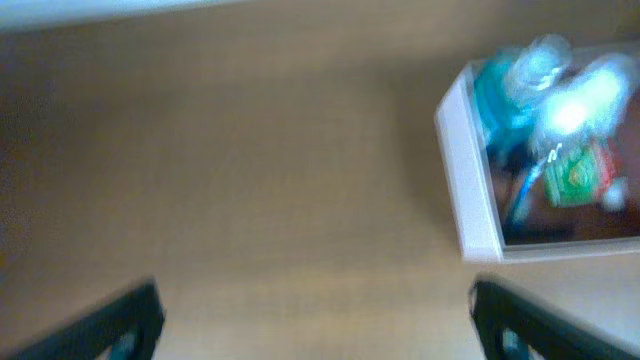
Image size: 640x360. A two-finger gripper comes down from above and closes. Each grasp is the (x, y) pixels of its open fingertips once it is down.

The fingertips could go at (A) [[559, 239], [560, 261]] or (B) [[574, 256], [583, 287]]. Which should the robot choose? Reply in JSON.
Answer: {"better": "A", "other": "misses"}

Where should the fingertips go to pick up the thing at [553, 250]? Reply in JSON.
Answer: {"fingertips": [[572, 235], [578, 263]]}

